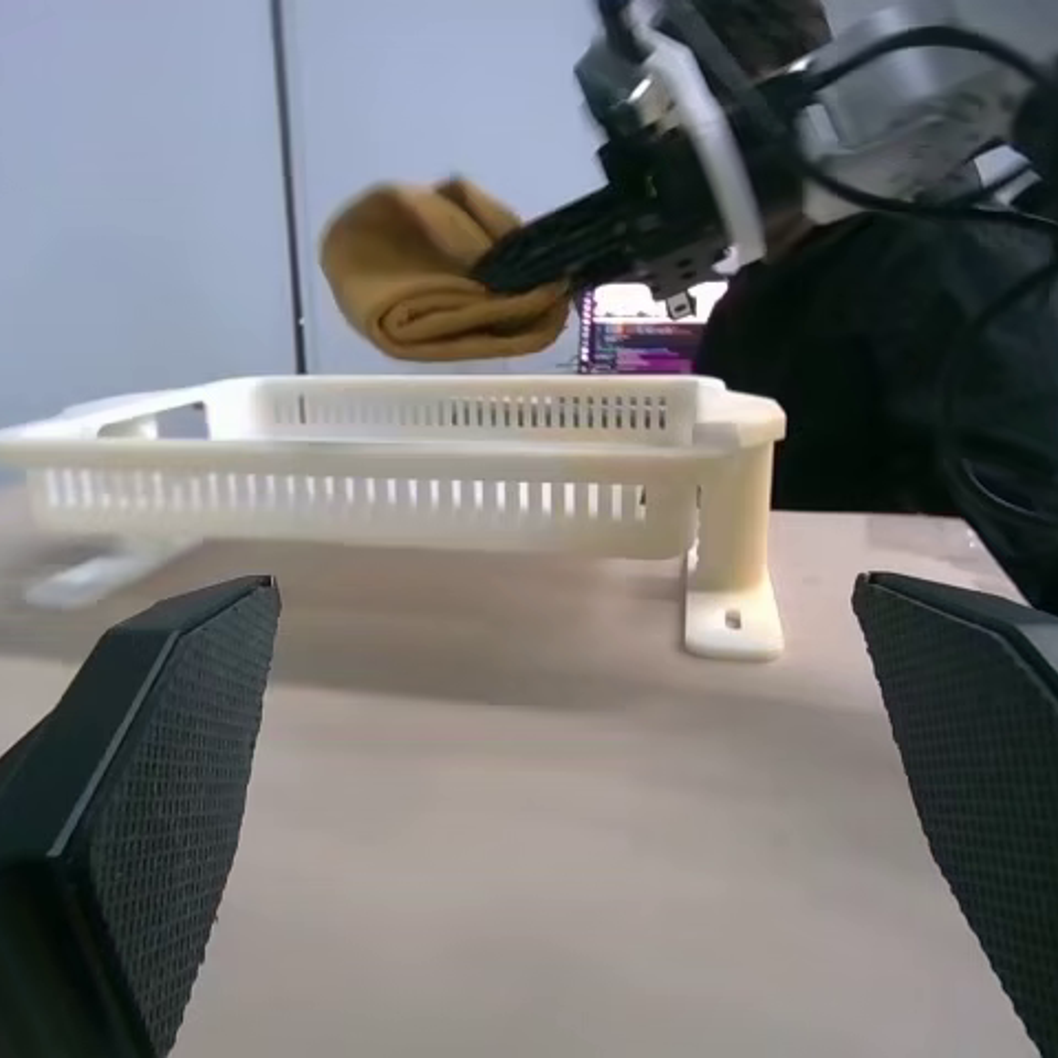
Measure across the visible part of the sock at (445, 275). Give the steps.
Real size ≈ 7.2 cm
Edges: (438, 183), (452, 361)
Size in pixels = √((452 − 438)² + (361 − 183)²) = 179 px
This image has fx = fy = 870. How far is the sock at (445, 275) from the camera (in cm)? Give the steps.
Distance from the camera = focal length × real size / size in pixels = 870 × 7.2 / 179 = 35.0 cm
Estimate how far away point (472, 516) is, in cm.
34.8
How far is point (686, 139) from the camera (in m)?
0.298
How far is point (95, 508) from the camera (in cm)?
38.9
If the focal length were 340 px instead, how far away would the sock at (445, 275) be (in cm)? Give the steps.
Distance from the camera = focal length × real size / size in pixels = 340 × 7.2 / 179 = 13.7 cm
